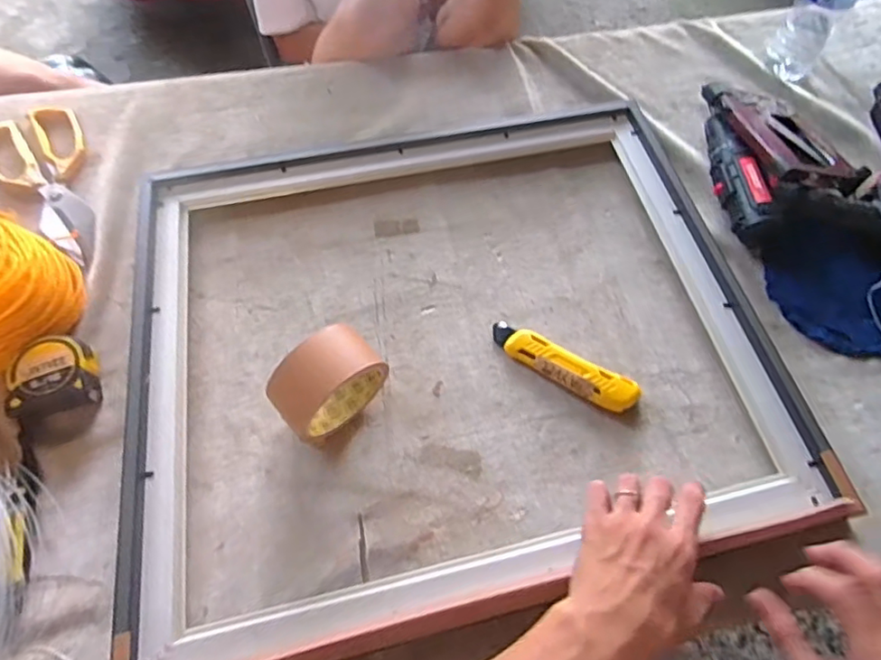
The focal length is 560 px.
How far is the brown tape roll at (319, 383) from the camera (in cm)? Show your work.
Endpoints: (283, 420), (368, 344)
Real size ≈ 10.0 cm
Size in the image = √((368 − 283)² + (420 − 344)²) = 114 px
Depth = focal length × real size / size in the image = 560 × 10.0 / 114 = 49.1 cm
